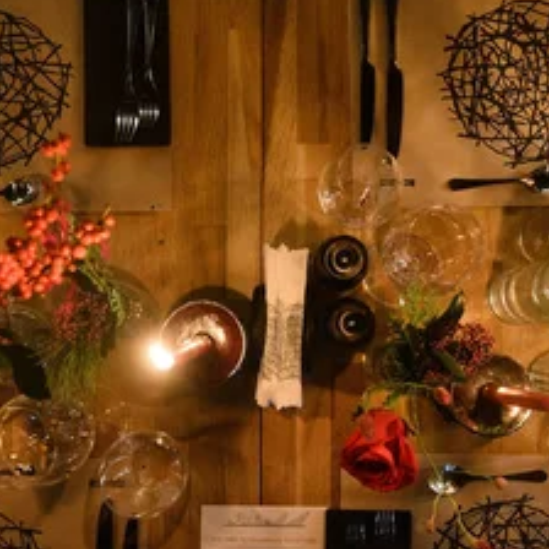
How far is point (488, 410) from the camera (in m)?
1.387
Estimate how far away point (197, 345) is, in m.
1.417
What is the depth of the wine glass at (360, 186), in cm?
140.9
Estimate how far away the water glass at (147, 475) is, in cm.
138.4
